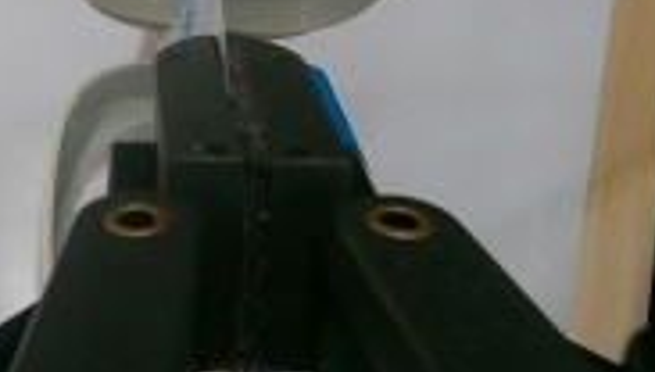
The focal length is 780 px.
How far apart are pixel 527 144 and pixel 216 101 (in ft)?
0.87

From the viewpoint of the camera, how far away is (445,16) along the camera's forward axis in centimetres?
35.7

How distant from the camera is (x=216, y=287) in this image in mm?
90

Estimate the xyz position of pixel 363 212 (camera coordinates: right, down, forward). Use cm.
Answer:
(0.3, 0.3, 8.4)

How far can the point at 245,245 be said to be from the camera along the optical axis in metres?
0.09

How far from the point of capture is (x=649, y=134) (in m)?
0.38

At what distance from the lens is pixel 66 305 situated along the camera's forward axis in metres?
0.07

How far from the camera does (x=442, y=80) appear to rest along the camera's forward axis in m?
0.34

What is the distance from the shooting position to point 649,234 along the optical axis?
0.36 meters

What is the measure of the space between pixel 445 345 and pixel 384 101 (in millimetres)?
267

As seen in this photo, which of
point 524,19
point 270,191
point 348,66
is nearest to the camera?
point 270,191

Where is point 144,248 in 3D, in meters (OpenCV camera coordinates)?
(-0.018, 0.006, 0.074)

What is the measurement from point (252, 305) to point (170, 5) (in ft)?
0.35

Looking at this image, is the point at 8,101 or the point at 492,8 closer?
the point at 8,101

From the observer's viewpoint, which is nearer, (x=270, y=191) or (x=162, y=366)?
(x=162, y=366)

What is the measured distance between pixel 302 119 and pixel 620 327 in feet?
0.90

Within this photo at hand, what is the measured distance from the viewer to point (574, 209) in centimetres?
34.4

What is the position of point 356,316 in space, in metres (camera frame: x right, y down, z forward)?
(0.002, 0.012, 0.078)

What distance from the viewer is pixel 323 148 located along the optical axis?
0.308 feet

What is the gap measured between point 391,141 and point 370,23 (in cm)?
5.6

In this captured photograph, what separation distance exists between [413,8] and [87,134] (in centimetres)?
20.6

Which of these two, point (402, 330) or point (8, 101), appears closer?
point (402, 330)

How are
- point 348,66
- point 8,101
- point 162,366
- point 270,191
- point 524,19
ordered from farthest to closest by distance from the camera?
point 524,19 → point 348,66 → point 8,101 → point 270,191 → point 162,366
